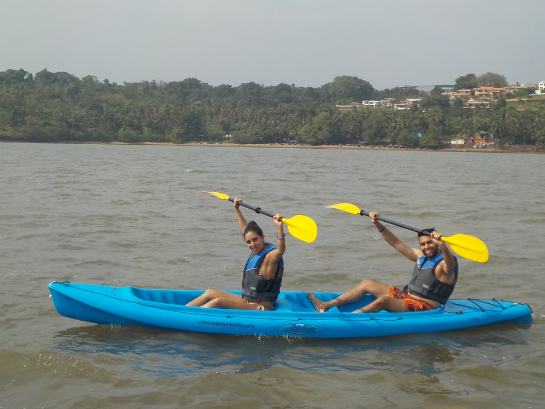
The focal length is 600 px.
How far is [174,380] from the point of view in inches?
175

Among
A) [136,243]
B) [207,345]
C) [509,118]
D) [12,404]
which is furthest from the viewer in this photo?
[509,118]

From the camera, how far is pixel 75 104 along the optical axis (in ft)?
248

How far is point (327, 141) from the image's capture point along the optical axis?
7035cm

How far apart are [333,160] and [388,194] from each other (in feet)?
75.1

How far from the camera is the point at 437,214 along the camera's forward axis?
1345 centimetres

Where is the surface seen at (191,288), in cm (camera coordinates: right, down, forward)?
(-95, 98, 706)

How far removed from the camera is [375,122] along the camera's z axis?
224 ft

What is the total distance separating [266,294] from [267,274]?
0.74 ft

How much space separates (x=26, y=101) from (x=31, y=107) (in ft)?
5.43

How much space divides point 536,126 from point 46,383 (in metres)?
60.9

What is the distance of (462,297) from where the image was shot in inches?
278

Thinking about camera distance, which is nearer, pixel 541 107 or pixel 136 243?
pixel 136 243

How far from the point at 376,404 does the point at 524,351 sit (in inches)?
73.1

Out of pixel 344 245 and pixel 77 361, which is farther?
pixel 344 245

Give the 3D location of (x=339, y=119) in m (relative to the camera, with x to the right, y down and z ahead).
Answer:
(7.98, -10.12, 71.53)

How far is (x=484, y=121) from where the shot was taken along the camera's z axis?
6204cm

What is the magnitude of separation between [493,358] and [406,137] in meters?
62.5

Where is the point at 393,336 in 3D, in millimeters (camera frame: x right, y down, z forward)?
(1089, 1197, 5456)

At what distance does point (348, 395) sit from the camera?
4.37 meters

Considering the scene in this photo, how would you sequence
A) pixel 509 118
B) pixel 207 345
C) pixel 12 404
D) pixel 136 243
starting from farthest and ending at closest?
pixel 509 118 → pixel 136 243 → pixel 207 345 → pixel 12 404

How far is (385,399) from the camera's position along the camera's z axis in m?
4.33

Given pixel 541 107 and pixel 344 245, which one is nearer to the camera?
pixel 344 245
